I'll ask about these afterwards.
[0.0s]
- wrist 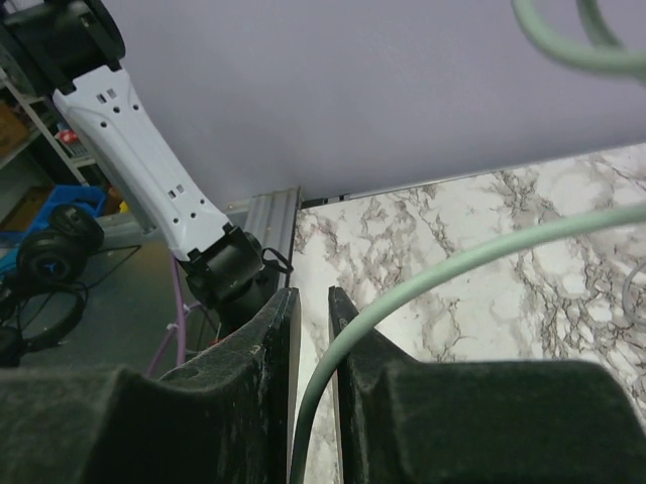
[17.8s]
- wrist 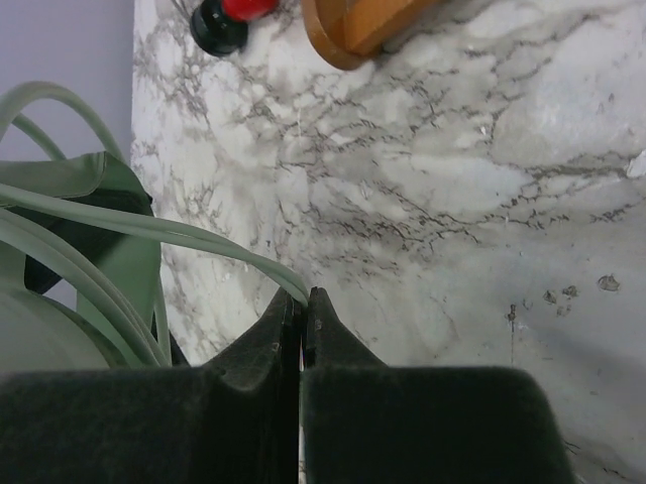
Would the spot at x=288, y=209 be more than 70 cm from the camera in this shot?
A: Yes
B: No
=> B
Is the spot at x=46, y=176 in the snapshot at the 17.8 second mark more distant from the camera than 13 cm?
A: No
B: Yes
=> B
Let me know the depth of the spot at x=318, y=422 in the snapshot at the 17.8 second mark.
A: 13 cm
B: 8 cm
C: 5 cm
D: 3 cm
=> D
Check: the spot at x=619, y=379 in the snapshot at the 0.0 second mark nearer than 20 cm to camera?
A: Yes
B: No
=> B
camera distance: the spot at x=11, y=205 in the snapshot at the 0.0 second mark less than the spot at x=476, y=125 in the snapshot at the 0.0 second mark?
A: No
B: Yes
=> A
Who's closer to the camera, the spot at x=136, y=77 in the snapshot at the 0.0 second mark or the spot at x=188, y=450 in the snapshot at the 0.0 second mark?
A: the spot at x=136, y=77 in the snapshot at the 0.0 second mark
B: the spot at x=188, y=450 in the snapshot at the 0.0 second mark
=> B
